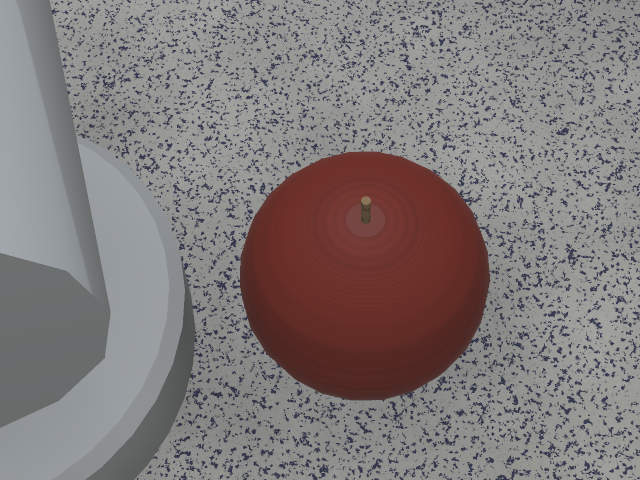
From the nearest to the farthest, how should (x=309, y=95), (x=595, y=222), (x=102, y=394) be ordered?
(x=102, y=394) < (x=595, y=222) < (x=309, y=95)

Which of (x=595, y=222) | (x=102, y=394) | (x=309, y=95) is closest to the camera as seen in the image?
(x=102, y=394)

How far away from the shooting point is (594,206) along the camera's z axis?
1.295 feet

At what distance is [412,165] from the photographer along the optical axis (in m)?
0.34

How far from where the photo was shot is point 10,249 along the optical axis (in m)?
0.23

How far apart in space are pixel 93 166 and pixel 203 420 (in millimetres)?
83

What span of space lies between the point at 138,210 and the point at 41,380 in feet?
0.30

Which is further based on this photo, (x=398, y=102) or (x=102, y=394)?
(x=398, y=102)

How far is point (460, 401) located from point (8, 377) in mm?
147

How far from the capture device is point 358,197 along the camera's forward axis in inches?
12.72

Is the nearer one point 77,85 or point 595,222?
point 595,222

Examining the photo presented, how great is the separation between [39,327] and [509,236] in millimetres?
183

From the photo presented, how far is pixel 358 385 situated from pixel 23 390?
0.09 metres

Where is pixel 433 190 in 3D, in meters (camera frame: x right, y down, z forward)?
(0.031, -0.013, 0.330)

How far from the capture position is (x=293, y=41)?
0.43m

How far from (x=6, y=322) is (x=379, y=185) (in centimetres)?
11.6

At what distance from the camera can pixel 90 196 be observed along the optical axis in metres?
0.36

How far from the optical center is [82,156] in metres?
0.37

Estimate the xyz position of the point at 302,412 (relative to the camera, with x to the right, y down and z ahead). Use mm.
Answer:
(-5, 52, 364)

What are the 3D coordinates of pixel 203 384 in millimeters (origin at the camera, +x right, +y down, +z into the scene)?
(-35, 44, 369)

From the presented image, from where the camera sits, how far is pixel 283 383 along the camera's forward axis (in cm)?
36.8

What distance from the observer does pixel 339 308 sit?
1.033 ft
